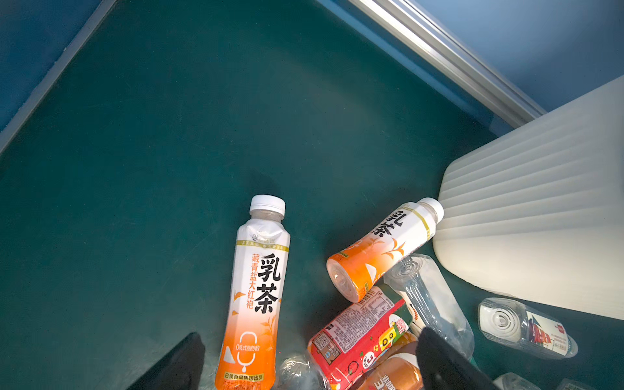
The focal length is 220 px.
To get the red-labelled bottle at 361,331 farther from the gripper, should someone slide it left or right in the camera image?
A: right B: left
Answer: A
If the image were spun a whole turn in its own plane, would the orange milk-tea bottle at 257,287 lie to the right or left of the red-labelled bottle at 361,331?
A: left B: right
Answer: A
